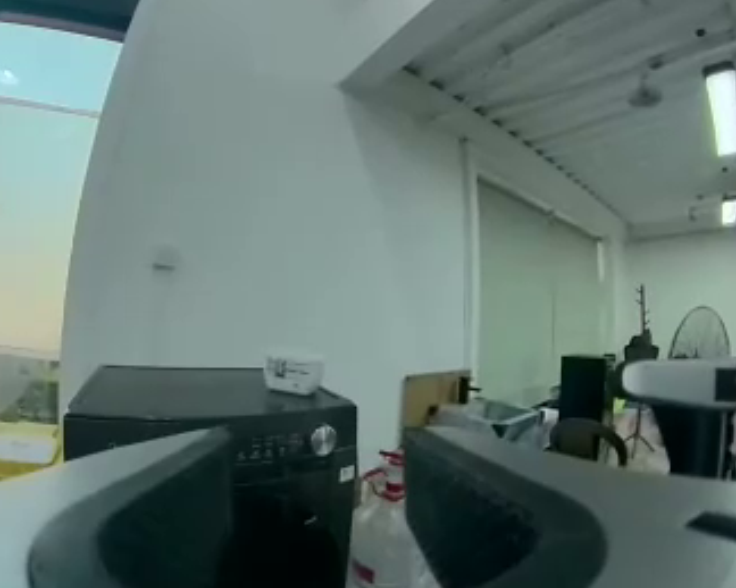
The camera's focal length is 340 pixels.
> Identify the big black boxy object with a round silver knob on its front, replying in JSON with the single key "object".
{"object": "washing machine"}
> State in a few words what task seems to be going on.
Possibly doing laundry
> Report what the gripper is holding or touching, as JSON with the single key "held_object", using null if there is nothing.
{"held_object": null}
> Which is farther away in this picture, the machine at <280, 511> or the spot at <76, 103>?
The spot at <76, 103> lies farther out.
